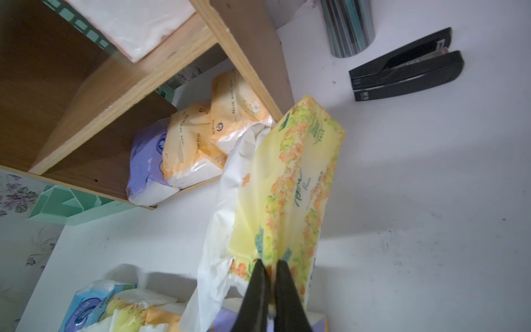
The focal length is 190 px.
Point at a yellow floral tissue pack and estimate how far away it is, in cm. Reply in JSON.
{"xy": [275, 182], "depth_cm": 9.6}
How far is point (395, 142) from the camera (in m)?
0.203
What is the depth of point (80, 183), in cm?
27.1
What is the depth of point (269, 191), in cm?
9.6
